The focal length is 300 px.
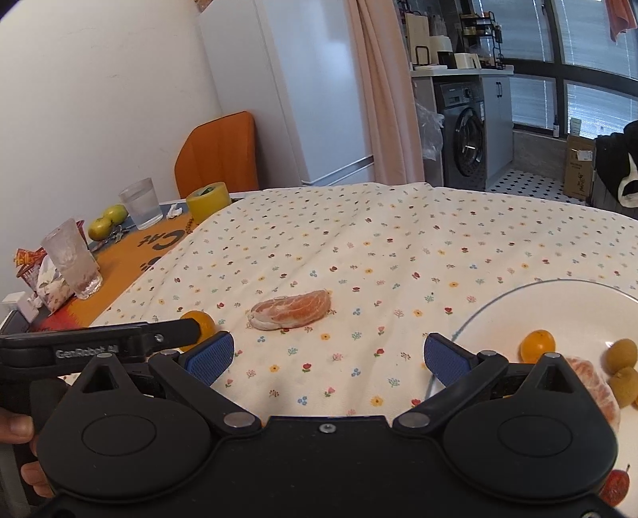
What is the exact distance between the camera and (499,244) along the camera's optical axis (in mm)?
276

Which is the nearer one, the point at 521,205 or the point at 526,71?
the point at 521,205

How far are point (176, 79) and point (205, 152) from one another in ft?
1.280

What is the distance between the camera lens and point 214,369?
10.9cm

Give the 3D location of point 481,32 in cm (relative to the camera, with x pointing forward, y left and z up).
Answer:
(166.8, -128.1, 193.6)

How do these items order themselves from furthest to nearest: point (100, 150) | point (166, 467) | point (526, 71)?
point (526, 71), point (100, 150), point (166, 467)

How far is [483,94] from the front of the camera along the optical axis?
5.021 ft

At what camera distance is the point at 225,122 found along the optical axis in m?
1.033

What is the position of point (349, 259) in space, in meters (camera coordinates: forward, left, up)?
(0.310, -0.023, 0.004)

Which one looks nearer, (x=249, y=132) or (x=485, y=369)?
(x=485, y=369)

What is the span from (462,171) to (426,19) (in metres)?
0.929

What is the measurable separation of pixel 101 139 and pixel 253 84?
2.198 feet

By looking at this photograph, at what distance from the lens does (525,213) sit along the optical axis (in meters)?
0.315

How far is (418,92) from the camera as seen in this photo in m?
1.258

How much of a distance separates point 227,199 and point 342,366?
0.404 metres

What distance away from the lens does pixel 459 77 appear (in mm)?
1323

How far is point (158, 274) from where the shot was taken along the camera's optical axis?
36.3cm
